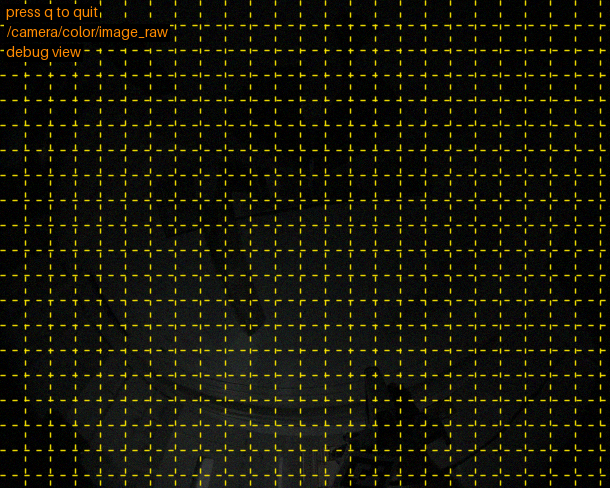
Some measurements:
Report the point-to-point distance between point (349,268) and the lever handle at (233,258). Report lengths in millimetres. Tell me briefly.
Best guess: 126 mm.
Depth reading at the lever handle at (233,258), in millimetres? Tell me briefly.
Somewhere near 89 mm.
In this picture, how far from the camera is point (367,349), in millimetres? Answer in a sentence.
That's 225 mm.
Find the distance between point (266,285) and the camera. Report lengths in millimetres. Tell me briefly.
Approximately 173 mm.
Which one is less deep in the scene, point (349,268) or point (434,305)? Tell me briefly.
point (349,268)
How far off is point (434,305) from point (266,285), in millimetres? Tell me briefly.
Just about 281 mm.
